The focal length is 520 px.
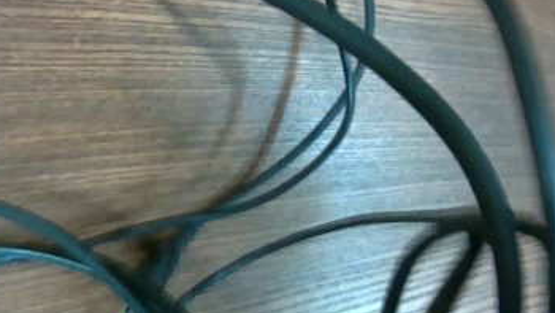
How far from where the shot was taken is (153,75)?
194 millimetres

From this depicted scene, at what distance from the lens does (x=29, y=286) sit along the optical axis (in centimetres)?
17.2

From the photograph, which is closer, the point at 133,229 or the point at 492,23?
the point at 133,229

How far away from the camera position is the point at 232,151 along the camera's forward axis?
0.706ft

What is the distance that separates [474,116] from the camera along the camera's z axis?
303 mm

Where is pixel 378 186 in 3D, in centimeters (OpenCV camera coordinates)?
(5.1, 1.6, 26.4)

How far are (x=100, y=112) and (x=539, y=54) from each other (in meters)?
0.28

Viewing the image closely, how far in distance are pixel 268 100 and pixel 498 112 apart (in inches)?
6.48

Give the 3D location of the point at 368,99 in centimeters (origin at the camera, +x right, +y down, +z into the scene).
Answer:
(4.4, -2.7, 25.6)

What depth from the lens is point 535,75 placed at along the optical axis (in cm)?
33.6

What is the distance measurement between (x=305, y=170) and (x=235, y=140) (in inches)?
1.54

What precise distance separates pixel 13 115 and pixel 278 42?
4.33 inches

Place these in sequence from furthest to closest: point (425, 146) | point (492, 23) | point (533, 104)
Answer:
1. point (533, 104)
2. point (492, 23)
3. point (425, 146)

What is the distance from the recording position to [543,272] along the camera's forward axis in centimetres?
36.0

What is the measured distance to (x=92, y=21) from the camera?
7.13 inches

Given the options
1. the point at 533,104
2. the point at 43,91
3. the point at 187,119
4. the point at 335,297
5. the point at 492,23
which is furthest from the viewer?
the point at 533,104

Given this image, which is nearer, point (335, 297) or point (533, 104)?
point (335, 297)

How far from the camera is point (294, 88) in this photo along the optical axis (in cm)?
23.1

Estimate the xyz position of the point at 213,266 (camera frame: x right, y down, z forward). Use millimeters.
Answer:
(-27, 46, 212)

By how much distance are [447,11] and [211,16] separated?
0.14 m

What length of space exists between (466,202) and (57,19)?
238 mm

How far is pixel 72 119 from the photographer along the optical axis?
17.8 centimetres

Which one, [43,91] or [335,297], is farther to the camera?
[335,297]
